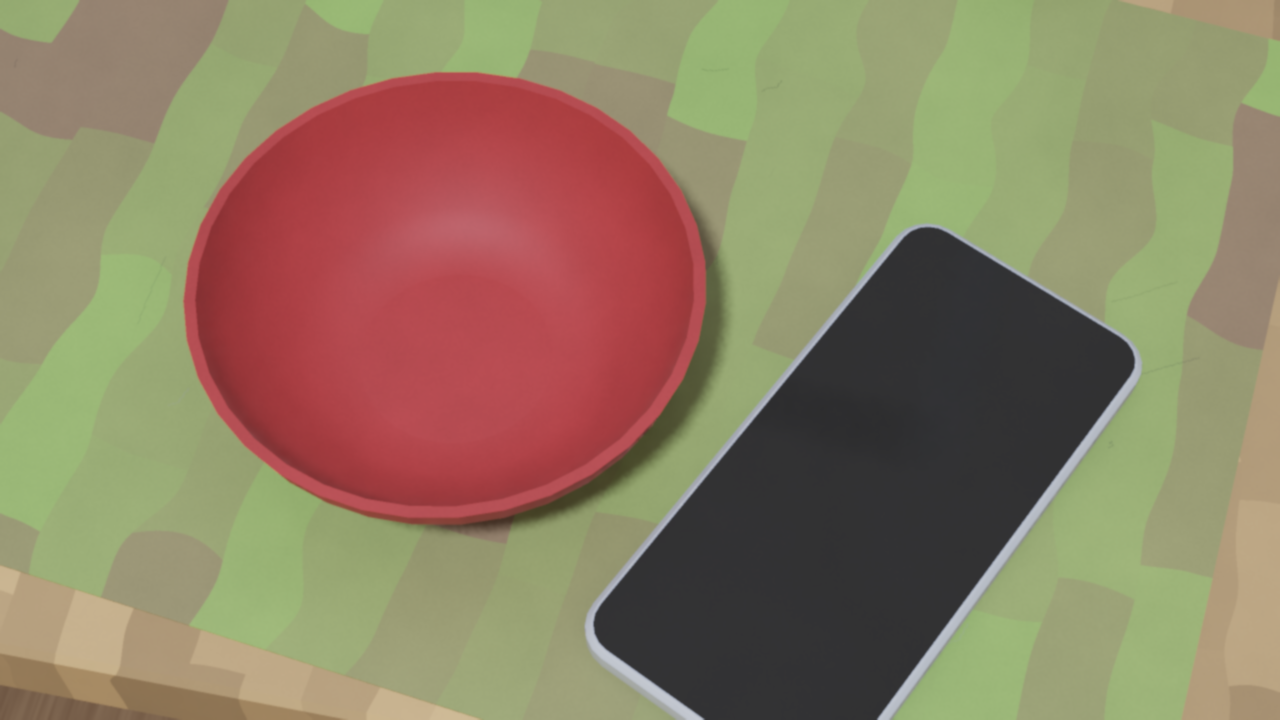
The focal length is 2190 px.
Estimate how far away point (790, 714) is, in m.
0.535
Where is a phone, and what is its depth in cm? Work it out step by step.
Location: (867, 494)
Edges: (748, 416), (985, 591)
Apparent size = √((985 - 748)² + (591 - 416)²) = 295 px
True size ≈ 7.6 cm
Depth = focal length × true size / apparent size = 2190 × 7.6 / 295 = 56.4 cm
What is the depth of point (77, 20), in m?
0.650
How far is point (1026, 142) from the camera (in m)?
0.629
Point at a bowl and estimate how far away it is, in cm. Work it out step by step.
Location: (445, 297)
Edges: (183, 298), (705, 298)
Apparent size = 705 - 183 = 522 px
True size ≈ 13.2 cm
Depth = focal length × true size / apparent size = 2190 × 13.2 / 522 = 55.4 cm
